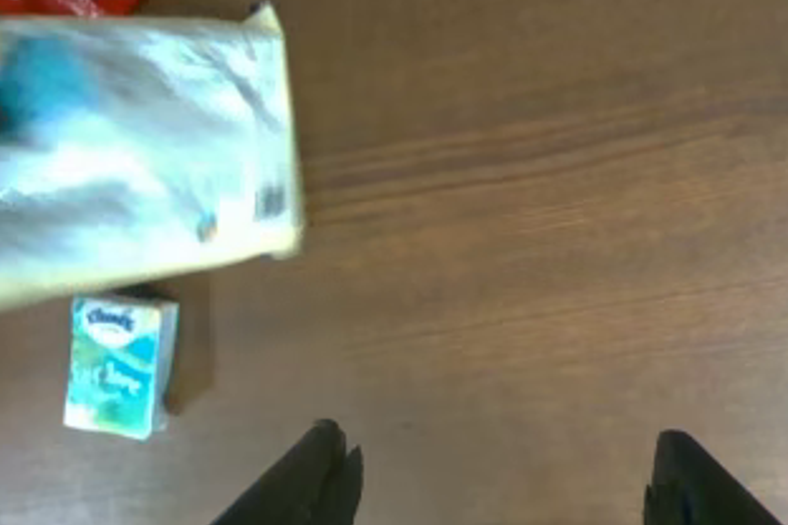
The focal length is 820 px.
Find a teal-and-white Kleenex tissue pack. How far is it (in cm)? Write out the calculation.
Location: (125, 331)
Opposite edges: (72, 364), (168, 371)
Size in the image = sqrt((168 - 72)**2 + (371 - 364)**2) = 96 px
True size ~ 5.4 cm
Distance = focal length * true size / size in the image = 820 * 5.4 / 96 = 46.1 cm
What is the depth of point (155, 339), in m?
0.443
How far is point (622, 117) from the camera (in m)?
0.410
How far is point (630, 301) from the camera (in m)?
0.417
